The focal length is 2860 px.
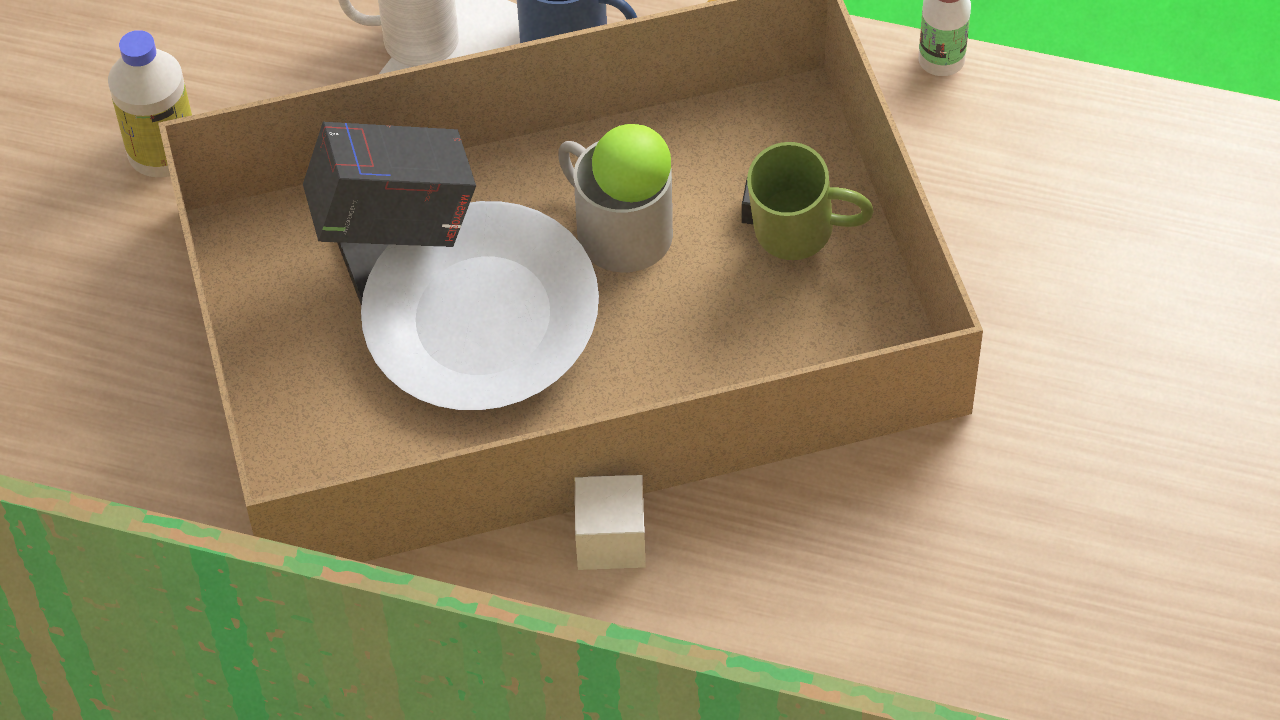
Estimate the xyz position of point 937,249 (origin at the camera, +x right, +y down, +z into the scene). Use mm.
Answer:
(245, -91, 2348)

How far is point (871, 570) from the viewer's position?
2.299m

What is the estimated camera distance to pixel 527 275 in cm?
244.5

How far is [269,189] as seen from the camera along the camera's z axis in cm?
252.8

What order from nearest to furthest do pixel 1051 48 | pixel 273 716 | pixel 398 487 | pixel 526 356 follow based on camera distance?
pixel 273 716
pixel 398 487
pixel 526 356
pixel 1051 48

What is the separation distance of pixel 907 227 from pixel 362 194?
0.464m

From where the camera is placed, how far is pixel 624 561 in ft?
7.530

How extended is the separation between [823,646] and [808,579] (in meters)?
0.062

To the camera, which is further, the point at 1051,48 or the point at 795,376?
the point at 1051,48

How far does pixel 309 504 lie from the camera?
2226 millimetres

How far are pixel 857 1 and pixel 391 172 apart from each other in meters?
1.478

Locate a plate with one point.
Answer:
(482, 309)

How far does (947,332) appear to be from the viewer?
238.0 centimetres

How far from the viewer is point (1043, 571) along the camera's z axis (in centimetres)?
229.5

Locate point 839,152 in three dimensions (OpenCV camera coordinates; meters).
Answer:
(0.178, -0.185, 2.544)

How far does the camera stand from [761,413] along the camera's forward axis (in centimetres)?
229.6

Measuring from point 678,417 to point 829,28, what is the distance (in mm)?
460

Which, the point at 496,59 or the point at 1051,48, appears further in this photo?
the point at 1051,48
